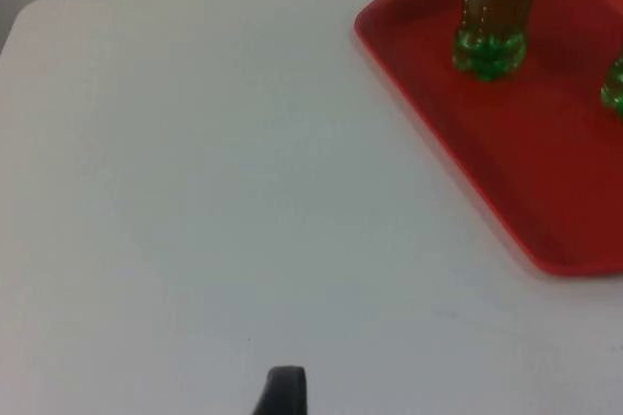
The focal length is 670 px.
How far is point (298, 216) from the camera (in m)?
0.515
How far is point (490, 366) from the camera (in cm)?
42.3
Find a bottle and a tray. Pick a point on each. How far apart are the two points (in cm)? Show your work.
Bottle: at (491, 20), depth ≈ 55.6 cm
Tray: at (536, 193), depth ≈ 51.0 cm
Offset in the image plane ≈ 14.7 cm
Depth offset = 55.6 - 51.0 = 4.6 cm
Straight-line distance = √(offset in the image plane² + depth offset²) = √(14.7² + 4.6²) = 15.4 cm
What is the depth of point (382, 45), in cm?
63.8
